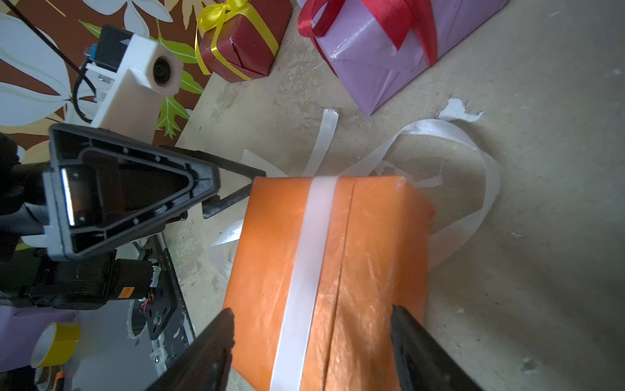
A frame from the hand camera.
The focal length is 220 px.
how far ahead along the gripper direction is the orange box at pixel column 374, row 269
Answer: 2.3cm
Estimate how far the orange box sits to the left or right of the gripper tips.
Answer: right 3.2cm
Lateral offset direction of the small orange sticker relative to the TCP: left or right?
Answer: left
